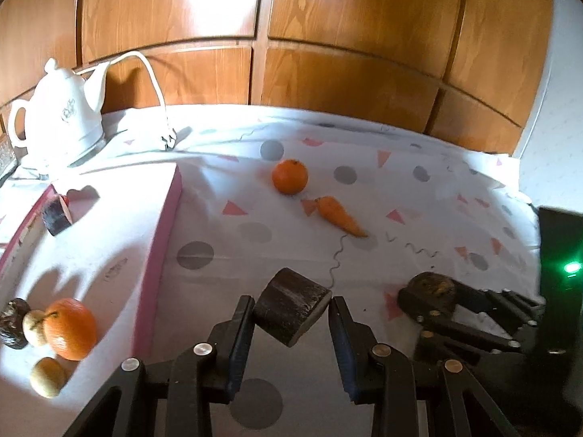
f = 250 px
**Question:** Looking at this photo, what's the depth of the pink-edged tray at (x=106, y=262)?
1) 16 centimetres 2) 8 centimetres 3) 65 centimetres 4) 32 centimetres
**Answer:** 1

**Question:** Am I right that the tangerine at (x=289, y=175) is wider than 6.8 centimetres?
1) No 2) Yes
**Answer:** 1

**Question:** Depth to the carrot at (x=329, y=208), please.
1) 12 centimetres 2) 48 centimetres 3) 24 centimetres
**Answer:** 3

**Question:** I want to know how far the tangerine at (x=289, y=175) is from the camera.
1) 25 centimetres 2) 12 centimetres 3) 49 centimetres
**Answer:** 1

